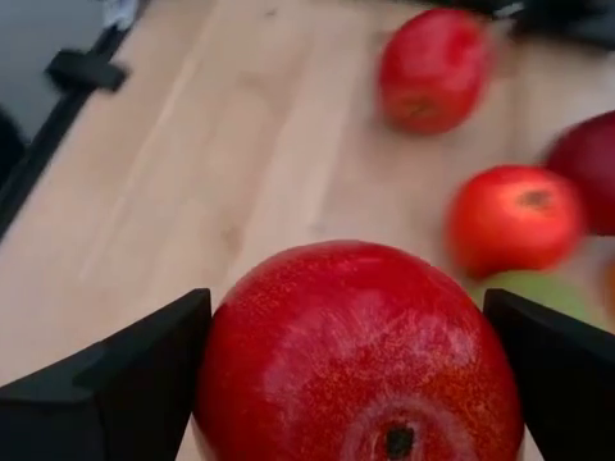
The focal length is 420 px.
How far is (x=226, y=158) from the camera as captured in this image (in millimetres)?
301

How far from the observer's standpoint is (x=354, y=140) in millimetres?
313

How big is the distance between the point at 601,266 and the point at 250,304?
0.289 metres

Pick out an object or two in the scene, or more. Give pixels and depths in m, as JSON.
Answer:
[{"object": "red apple", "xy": [359, 354], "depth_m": 0.075}]

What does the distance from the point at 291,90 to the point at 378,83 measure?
0.244ft

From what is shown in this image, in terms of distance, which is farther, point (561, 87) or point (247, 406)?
point (561, 87)

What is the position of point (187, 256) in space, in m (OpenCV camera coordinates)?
(-0.077, 0.017, 0.270)

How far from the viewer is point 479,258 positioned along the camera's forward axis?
0.786ft

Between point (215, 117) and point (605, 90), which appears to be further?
point (605, 90)

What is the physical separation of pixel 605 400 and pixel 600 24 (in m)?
0.400

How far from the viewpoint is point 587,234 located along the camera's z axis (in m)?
0.290

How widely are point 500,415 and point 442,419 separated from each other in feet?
0.045

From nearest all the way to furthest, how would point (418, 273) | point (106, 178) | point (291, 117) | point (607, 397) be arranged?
point (607, 397) < point (418, 273) < point (106, 178) < point (291, 117)

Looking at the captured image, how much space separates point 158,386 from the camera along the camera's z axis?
0.076 meters

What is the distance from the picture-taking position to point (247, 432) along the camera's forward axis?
2.99 inches

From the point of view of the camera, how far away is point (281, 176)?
29.8 cm

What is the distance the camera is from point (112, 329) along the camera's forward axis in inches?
9.81

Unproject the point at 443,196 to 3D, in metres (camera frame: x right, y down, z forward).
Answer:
(0.097, -0.024, 0.298)
